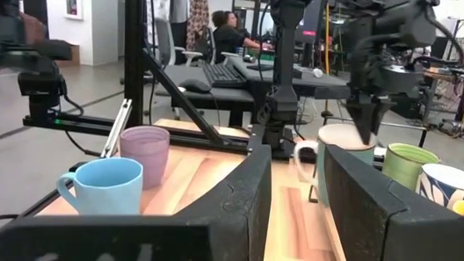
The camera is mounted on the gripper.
Input: If a scanner read the photo column by column starting from the left, which would it reach first: the leaf-patterned white mug at pixel (446, 184) or the green mug at pixel (337, 134)?
Output: the green mug
Input: Suppose the picture is drawn on a screen starting at its bottom row. Which shows up first, the green mug at pixel (337, 134) or the leaf-patterned white mug at pixel (446, 184)?
Output: the leaf-patterned white mug
Input: To crop this photo so the green mug at pixel (337, 134) is cut out but the leaf-patterned white mug at pixel (446, 184) stays in, which side should be trimmed: left or right?
Output: left
Input: Starting a slow downward pan at the top of the picture, which would a viewer see before the other: the green mug at pixel (337, 134) or the leaf-patterned white mug at pixel (446, 184)?
Output: the green mug
